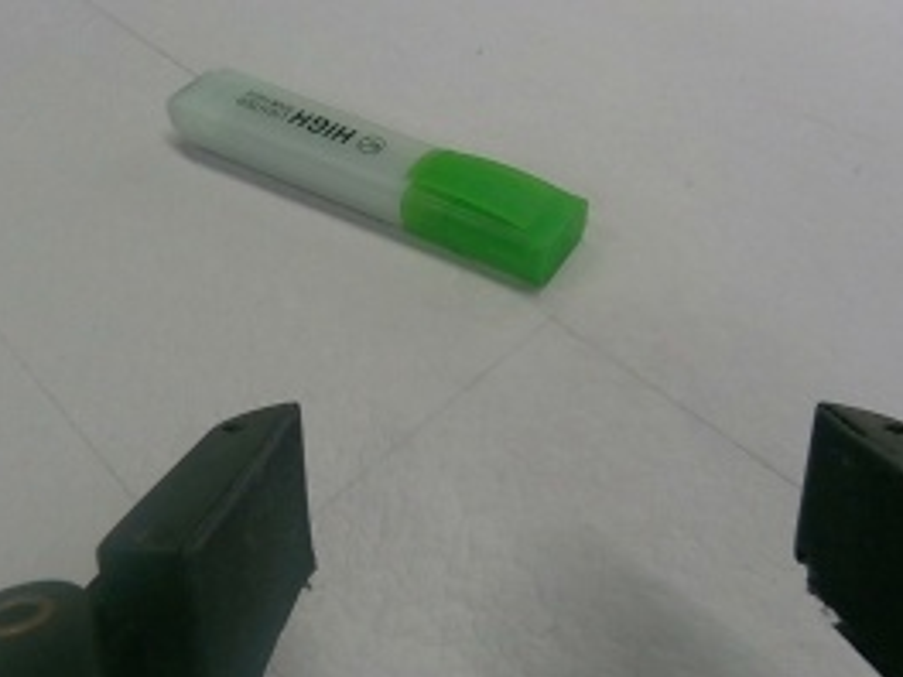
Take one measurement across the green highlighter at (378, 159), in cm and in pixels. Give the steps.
Actual size ≈ 2.2 cm
Opposite edges: (358, 209), (391, 130)
Size in pixels = √((391 − 358)² + (209 − 130)²) = 86 px
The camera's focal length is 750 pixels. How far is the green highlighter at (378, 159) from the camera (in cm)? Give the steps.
Depth = focal length × actual size ÷ size in pixels = 750 × 2.2 ÷ 86 = 19.2 cm
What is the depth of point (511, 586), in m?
0.137
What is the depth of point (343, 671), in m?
0.129
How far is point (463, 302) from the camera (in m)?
0.177
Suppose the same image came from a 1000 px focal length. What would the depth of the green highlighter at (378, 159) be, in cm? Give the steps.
Depth = focal length × actual size ÷ size in pixels = 1000 × 2.2 ÷ 86 = 25.6 cm
